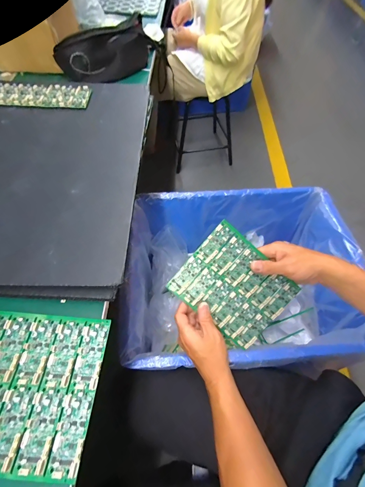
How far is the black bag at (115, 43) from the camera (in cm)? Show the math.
Edges: (64, 73), (158, 41)
True span: about 26.3 cm
Apparent span = sqrt((158 - 64)^2 + (73 - 41)^2) = 99 px
Focal length: about 240 px
Distance = focal length * true span / apparent span = 240 * 26.3 / 99 = 63.8 cm
